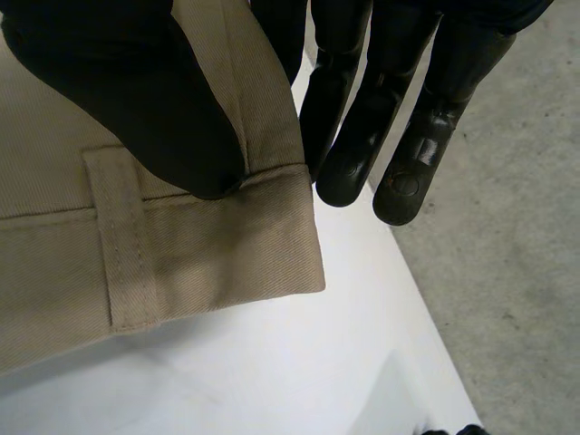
**Work out how far the worktop @ x=273, y=363 is from the camera's viewpoint.**
24.2 centimeters.

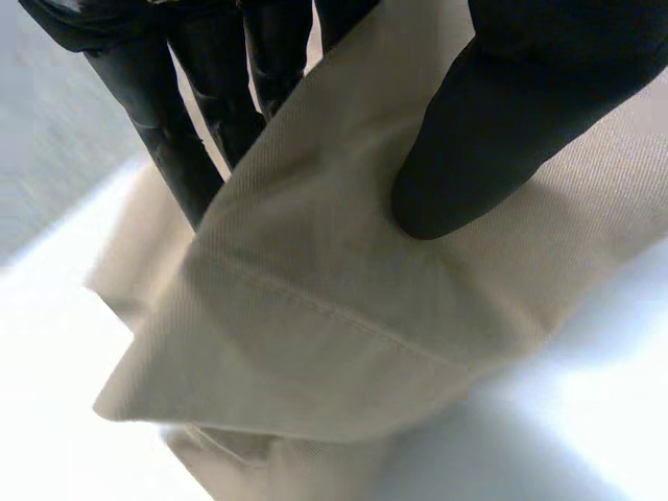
**Work out how far the surface at x=61, y=144 is from the camera's viewpoint.**
62.3 centimeters.

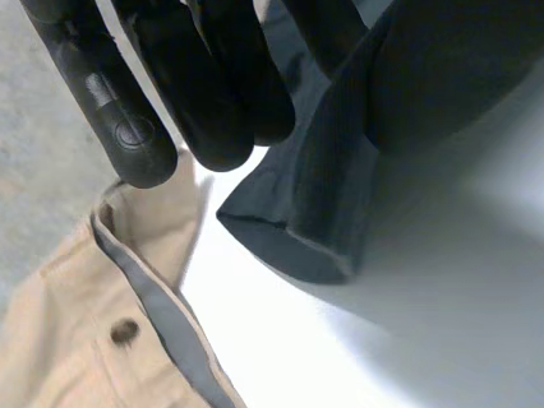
**Work out how far the surface at x=217, y=375 is from the camera's viewpoint.**
28.3 centimeters.

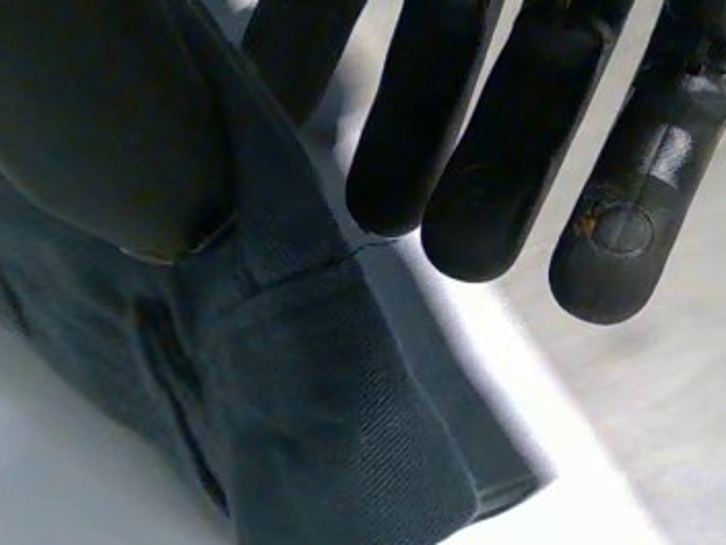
**Work out how far the surface at x=508, y=531 is from the camera's viewpoint.**
41.5 centimeters.

